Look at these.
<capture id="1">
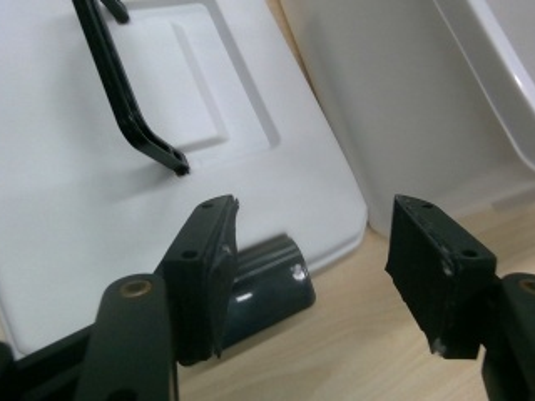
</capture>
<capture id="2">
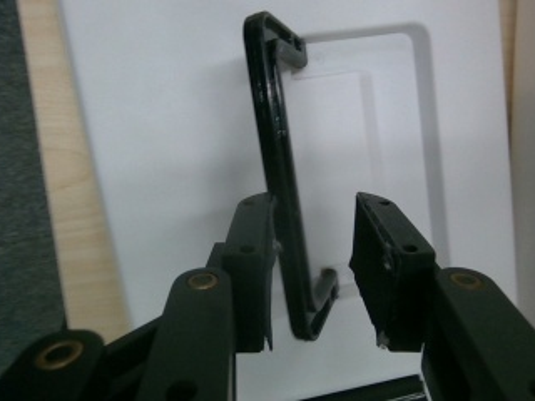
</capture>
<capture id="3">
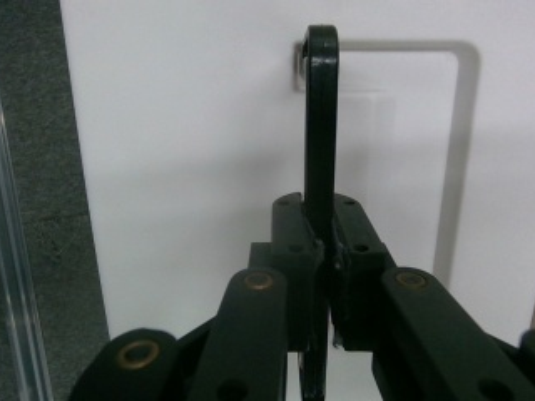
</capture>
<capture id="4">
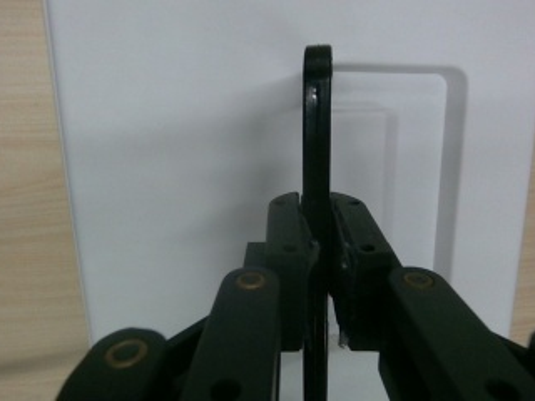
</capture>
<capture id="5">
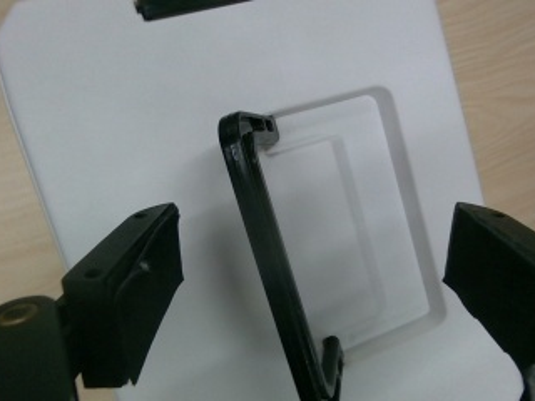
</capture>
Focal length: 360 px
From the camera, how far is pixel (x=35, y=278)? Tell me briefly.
It's about 257 mm away.
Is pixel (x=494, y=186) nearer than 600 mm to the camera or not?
yes
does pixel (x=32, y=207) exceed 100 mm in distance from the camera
yes
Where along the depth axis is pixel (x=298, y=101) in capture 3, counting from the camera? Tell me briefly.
Looks like 169 mm.
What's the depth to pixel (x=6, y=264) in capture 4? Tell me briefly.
264 mm, roughly.
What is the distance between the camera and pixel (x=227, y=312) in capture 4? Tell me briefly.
63 mm or so.
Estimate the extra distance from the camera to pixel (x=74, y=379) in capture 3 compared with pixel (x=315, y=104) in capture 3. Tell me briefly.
Roughly 973 mm.
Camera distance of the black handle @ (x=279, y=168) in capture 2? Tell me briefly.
94 mm or so.
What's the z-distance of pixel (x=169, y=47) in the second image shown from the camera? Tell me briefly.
Maybe 142 mm.
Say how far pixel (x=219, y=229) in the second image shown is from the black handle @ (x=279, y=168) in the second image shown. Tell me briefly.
~66 mm
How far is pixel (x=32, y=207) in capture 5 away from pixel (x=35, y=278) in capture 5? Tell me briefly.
It's about 49 mm.
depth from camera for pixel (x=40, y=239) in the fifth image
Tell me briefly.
Maybe 257 mm.
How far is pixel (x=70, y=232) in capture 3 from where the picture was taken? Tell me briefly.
Depth: 983 mm.
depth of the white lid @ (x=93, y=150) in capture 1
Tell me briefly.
Roughly 175 mm from the viewpoint.
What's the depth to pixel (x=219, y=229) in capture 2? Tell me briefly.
That's 152 mm.
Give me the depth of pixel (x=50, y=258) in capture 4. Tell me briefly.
Roughly 268 mm from the viewpoint.
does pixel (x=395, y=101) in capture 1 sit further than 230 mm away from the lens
no
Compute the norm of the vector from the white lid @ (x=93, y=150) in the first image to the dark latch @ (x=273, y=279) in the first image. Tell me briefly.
Estimated: 105 mm.
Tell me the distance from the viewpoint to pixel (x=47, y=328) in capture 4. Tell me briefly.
279 mm or so.
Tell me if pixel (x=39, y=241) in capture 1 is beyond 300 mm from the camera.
no
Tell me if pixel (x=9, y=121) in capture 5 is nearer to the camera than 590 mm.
yes
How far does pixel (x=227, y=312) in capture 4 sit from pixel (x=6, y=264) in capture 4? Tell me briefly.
roughly 271 mm
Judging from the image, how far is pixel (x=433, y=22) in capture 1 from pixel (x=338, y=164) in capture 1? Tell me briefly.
Just about 89 mm.
